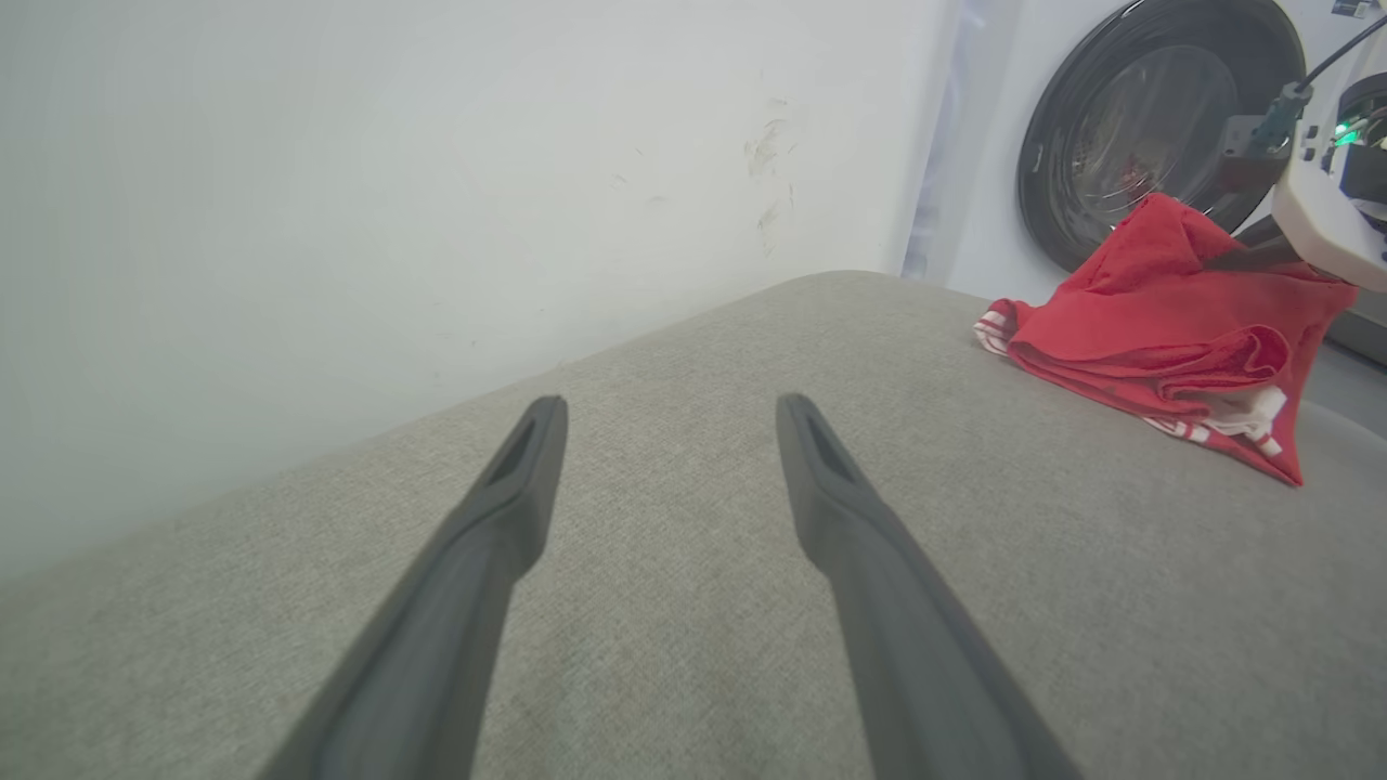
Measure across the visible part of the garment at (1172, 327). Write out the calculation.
Real span ≈ 12.3 cm
Endpoints: (1134, 414), (1217, 226)
Apparent span = √((1217 - 1134)² + (414 - 226)²) = 206 px
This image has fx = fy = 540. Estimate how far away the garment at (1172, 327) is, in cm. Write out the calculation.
Depth = focal length · real span / apparent span = 540 · 12.3 / 206 = 32.2 cm
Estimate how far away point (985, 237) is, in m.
0.949
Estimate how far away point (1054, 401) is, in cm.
33.9
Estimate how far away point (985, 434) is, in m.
0.302
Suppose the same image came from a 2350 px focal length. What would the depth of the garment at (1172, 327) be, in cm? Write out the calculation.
Depth = focal length · real span / apparent span = 2350 · 12.3 / 206 = 140.3 cm
